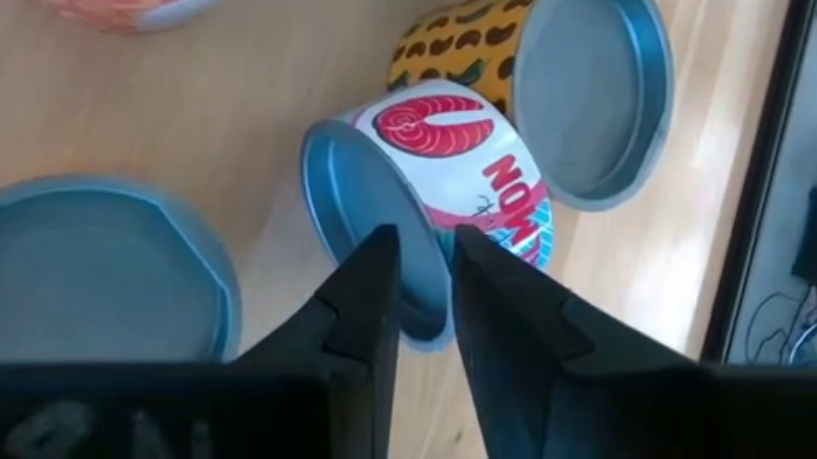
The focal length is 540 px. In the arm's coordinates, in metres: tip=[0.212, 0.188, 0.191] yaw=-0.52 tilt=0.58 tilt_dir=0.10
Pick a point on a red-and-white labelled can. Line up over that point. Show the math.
Red-and-white labelled can: at (466, 179)
Where the gripper would land: (333, 219)
Offset right in the picture ~ 0.011 m
Offset up in the picture ~ 0.015 m
Picture right, in the arm's axes = (cos(yaw), sin(yaw)) = (cos(-0.52), sin(-0.52)) = (0.868, -0.497)
Picture up, in the arm's axes = (-sin(yaw), cos(yaw)) = (0.497, 0.868)
Move = offset right * picture right + offset up * picture up = 0.011 * (0.868, -0.497) + 0.015 * (0.497, 0.868) = (0.017, 0.008) m
New position = tip + move = (0.212, 0.188) + (0.017, 0.008) = (0.229, 0.196) m
Length of the move = sqrt(0.017**2 + 0.008**2) = 0.019 m
Lined up before the move (within 0.02 m)? 0.019 < 0.02, so yes
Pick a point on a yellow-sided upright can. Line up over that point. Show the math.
Yellow-sided upright can: at (593, 88)
Where the gripper would land: (333, 219)
Offset right in the picture ~ 0.065 m
Offset up in the picture ~ 0.039 m
Picture right, in the arm's axes = (cos(yaw), sin(yaw)) = (cos(-0.52), sin(-0.52)) = (0.868, -0.497)
Picture up, in the arm's axes = (-sin(yaw), cos(yaw)) = (0.497, 0.868)
Move = offset right * picture right + offset up * picture up = 0.065 * (0.868, -0.497) + 0.039 * (0.497, 0.868) = (0.076, 0.002) m
New position = tip + move = (0.212, 0.188) + (0.076, 0.002) = (0.288, 0.190) m
Length of the move = sqrt(0.076**2 + 0.002**2) = 0.076 m
Lined up before the move (within 0.02 m)? 0.076 >= 0.02, so no
